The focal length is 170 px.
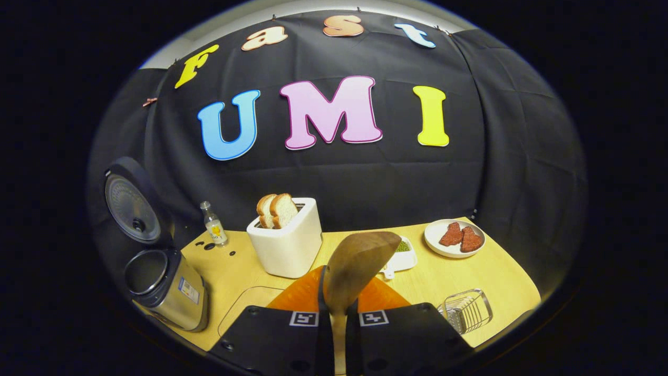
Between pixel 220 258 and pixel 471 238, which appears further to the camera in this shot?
pixel 220 258

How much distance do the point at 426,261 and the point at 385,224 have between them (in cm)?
33.2

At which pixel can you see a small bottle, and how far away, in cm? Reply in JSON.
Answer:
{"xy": [214, 225], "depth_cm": 46.0}

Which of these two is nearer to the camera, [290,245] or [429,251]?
[290,245]

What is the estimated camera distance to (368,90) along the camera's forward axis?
0.53m

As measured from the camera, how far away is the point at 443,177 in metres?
0.63

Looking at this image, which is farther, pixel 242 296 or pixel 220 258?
pixel 220 258

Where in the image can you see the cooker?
(167, 285)

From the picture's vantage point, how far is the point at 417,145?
593mm

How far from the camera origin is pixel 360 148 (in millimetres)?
589

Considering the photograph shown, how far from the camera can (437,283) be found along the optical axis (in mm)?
265

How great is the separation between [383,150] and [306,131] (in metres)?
0.29

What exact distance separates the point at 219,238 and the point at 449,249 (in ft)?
2.41

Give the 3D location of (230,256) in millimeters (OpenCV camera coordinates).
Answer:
(-339, 247, 433)

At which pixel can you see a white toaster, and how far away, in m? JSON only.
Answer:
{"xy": [288, 246], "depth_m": 0.316}

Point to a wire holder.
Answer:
(467, 310)

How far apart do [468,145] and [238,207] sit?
1.09 m

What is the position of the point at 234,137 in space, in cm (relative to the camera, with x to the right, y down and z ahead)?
(-38.6, -22.4, 54.9)

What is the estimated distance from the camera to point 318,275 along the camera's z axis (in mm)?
111

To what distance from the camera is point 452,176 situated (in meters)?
0.64

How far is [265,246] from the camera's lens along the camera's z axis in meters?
0.32
